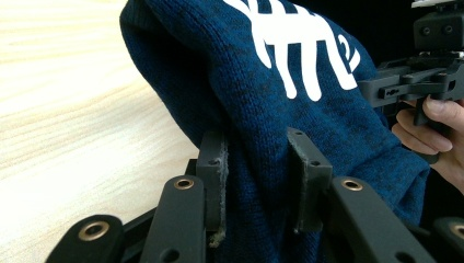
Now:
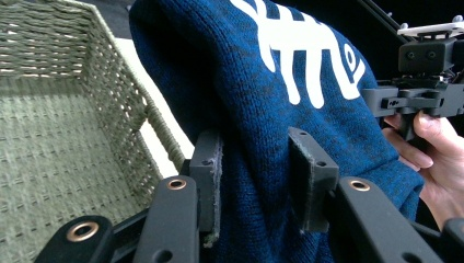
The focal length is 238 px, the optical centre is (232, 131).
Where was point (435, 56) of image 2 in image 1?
moved
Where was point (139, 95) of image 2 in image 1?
out of view
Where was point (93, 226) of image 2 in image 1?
on the gripper
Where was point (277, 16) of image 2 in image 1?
moved
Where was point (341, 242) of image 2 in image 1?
on the gripper
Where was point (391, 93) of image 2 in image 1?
moved
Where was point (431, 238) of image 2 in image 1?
on the gripper
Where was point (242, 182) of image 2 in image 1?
moved
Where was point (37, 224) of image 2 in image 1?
out of view
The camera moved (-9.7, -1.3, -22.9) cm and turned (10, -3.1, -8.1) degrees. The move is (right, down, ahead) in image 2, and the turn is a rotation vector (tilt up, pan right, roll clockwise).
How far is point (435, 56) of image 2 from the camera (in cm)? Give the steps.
Match in image 1: it moved, so can't triangulate
Estimated depth ≈ 23.6 cm
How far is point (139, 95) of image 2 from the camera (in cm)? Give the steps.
Match in image 1: out of view, so can't triangulate
Estimated depth ≈ 23.7 cm
